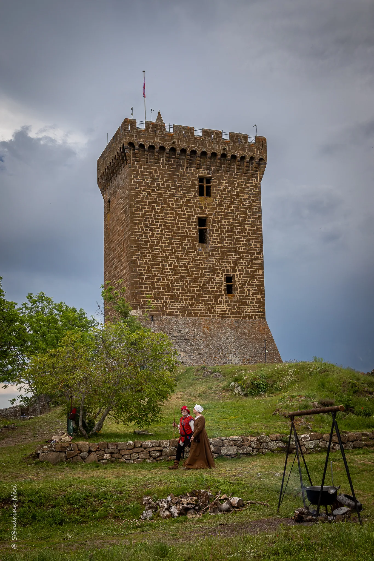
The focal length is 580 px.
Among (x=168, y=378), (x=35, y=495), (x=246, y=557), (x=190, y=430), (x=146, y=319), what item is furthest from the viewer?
(x=146, y=319)

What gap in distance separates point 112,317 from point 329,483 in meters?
20.6

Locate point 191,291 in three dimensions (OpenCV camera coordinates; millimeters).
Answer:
(228, 549, 30281)

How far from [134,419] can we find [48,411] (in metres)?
15.8

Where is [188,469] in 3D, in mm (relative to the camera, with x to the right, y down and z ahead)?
(44, 4354, 13398)

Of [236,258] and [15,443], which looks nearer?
[15,443]

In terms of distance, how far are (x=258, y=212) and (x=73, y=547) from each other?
85.6 ft

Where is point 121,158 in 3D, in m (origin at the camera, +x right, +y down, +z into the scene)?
(-3.53, -6.57, 31.25)

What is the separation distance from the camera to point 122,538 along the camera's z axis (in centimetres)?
895

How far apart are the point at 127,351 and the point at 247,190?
1745 cm

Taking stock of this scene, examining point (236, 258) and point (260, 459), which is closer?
point (260, 459)

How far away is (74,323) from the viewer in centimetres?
3600

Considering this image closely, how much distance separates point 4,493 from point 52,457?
3587 mm

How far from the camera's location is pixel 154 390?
16875 mm

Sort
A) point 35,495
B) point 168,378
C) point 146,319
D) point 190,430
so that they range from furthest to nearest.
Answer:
point 146,319, point 168,378, point 190,430, point 35,495

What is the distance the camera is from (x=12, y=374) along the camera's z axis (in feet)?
99.0

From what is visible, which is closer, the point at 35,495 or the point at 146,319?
the point at 35,495

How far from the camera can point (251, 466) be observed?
43.8 feet

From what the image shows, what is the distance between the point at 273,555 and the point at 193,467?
6.23 meters

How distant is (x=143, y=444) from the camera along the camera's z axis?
583 inches

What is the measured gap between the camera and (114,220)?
32.7 m

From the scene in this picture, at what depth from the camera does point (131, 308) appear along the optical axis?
28734mm

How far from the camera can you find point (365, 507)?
32.4ft
